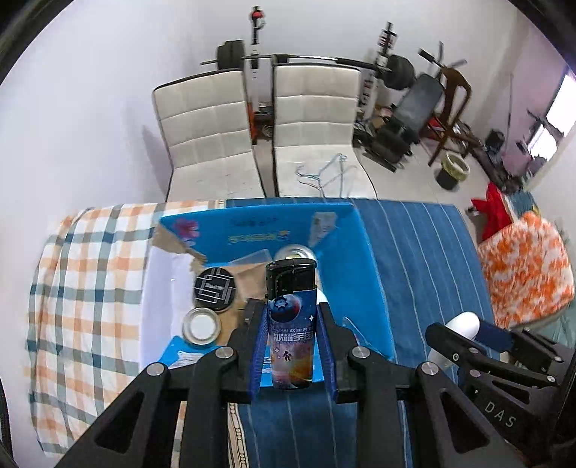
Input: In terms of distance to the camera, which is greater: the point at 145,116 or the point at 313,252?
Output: The point at 145,116 is deeper.
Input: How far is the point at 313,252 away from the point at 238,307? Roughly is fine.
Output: roughly 17 cm
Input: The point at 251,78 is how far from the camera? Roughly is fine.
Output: Close to 154 cm.
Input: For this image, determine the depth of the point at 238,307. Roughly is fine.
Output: It's 38 cm away.
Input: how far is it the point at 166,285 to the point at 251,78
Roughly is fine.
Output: Just about 181 cm.
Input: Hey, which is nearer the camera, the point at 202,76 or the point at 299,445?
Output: It's the point at 299,445.
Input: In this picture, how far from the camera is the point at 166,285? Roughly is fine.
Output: The point at 166,285 sits about 34 cm away.
